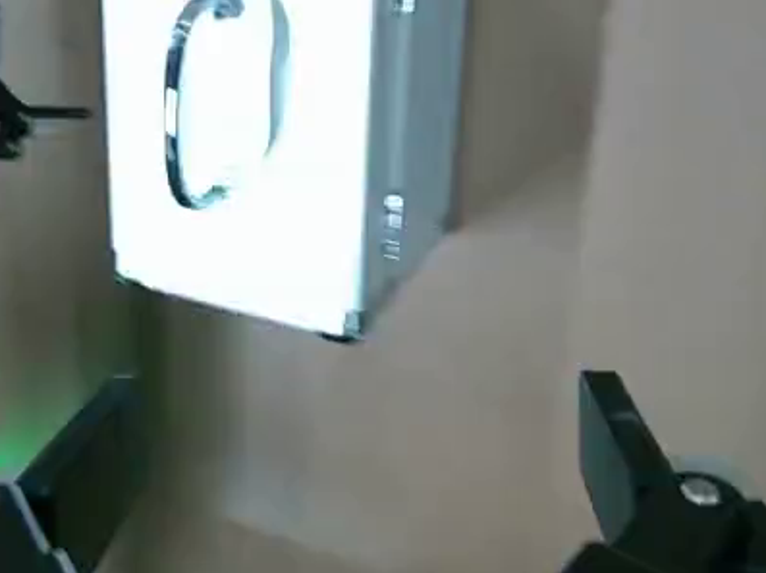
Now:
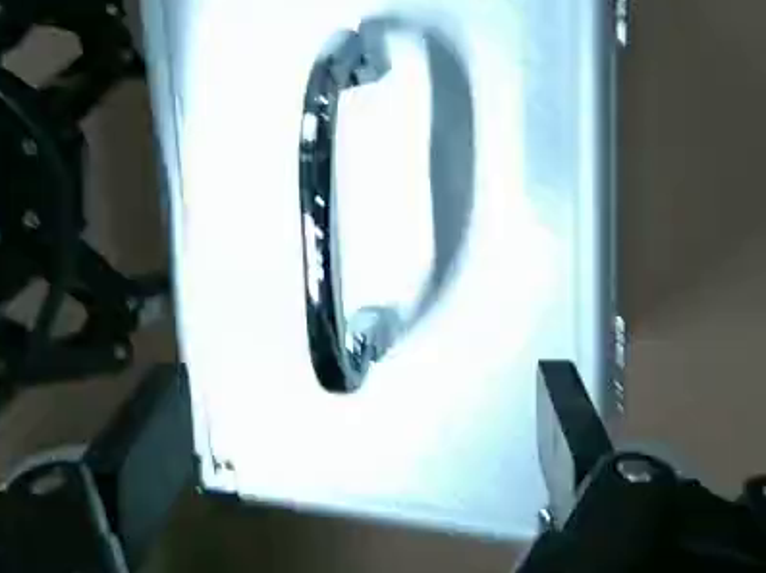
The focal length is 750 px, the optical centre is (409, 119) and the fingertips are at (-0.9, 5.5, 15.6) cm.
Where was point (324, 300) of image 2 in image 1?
[172, 147]
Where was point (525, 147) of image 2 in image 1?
[327, 76]
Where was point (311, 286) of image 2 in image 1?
[168, 138]
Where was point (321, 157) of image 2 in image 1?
[179, 59]
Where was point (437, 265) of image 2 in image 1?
[269, 143]
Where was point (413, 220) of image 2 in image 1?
[254, 112]
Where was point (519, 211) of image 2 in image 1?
[320, 115]
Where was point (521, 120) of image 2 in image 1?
[325, 58]
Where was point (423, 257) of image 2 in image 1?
[259, 137]
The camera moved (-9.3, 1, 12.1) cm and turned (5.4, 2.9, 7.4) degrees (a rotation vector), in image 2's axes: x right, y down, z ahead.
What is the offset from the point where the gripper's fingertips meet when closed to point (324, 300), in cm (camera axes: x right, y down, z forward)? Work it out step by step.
Same point in image 1: (172, 147)
Lens distortion: small
With the camera's turn undone = (172, 147) rotated by (-5.4, -2.9, -7.4) degrees = (137, 253)
Shift in x = 137 - 324 = -187 px
Pixels from centre = 137 - 409 = -272 px
Depth = (focal length × move right - pixels from centre × move ahead) / shift = (750 × (-9.3) - (-272) × 12.1) / (-187) = (-6975 - (-3291.2)) / (-187) = -3683.8 / (-187) = 19.7 cm
Right of the camera = (x - centre x) × depth / focal length = (324 - 409) × 19.7 / 750 = -2.2 cm
Down from the camera = (y - centre y) × depth / focal length = (300 - 119) × 19.7 / 750 = 4.8 cm
Offset = (right, down, depth) - fingertips = (-2.2, 4.8, 19.7) - (-0.9, 5.5, 15.6) = (-1.3, -0.7, 4.1) cm
Between the fingers? no
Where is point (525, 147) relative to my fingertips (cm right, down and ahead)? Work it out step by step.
Same point in image 1: (327, 76)
Lens distortion: small
With the camera's turn undone = (327, 76) rotated by (-5.4, -2.9, -7.4) degrees = (288, 160)
Shift in x = 288 - 525 = -237 px
Pixels from centre = 288 - 409 = -121 px
Depth = (focal length × move right - pixels from centre × move ahead) / shift = (750 × (-9.3) - (-121) × 12.1) / (-237) = (-6975 - (-1464.1)) / (-237) = -5510.9 / (-237) = 23.3 cm
Right of the camera = (x - centre x) × depth / focal length = (525 - 409) × 23.3 / 750 = 3.6 cm
Down from the camera = (y - centre y) × depth / focal length = (147 - 119) × 23.3 / 750 = 0.9 cm
Offset = (right, down, depth) - fingertips = (3.6, 0.9, 23.3) - (-0.9, 5.5, 15.6) = (4.5, -4.6, 7.7) cm
Between the fingers? no
